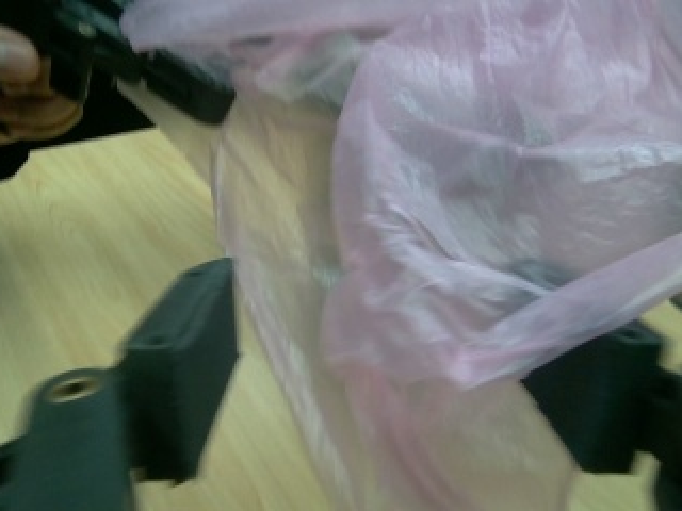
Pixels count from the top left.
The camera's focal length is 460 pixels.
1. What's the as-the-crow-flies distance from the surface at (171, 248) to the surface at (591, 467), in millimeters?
~359mm
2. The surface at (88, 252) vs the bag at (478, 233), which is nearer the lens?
It looks like the bag at (478, 233) is nearer.
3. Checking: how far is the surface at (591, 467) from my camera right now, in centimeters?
About 7.6cm from the camera.
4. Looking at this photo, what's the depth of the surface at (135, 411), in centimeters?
Roughly 6.8cm.
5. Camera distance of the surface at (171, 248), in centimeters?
Approximately 38.3cm.
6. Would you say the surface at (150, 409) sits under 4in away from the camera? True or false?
True.
